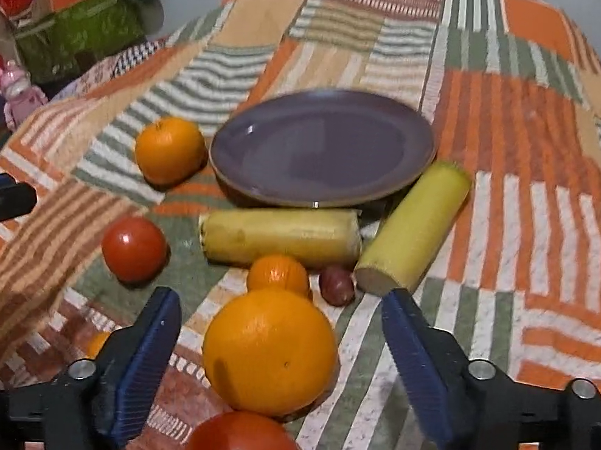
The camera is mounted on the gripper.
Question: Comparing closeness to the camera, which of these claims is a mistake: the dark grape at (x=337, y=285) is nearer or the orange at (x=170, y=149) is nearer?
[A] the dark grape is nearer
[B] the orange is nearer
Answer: [B] the orange is nearer

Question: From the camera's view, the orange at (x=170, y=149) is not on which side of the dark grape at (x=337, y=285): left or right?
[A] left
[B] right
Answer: [B] right

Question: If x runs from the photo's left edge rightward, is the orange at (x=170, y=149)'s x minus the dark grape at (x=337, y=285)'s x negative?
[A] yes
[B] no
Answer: [A] yes

